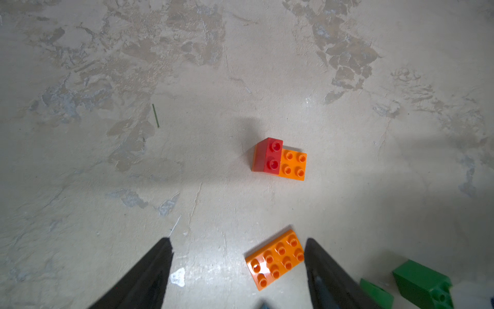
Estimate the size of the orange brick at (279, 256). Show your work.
Actual size ≈ 6.2 cm
Opposite edges: (252, 275), (300, 243)
Size in pixels = √((300 - 252)² + (275 - 243)²) = 58 px
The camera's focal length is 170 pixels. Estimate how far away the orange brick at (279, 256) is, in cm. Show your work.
Distance from the camera = focal length × actual size / size in pixels = 170 × 6.2 / 58 = 18.2 cm
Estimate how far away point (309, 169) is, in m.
0.217
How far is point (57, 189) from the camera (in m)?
0.175
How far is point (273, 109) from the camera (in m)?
0.220
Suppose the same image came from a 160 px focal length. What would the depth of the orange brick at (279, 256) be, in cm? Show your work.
Distance from the camera = focal length × actual size / size in pixels = 160 × 6.2 / 58 = 17.1 cm
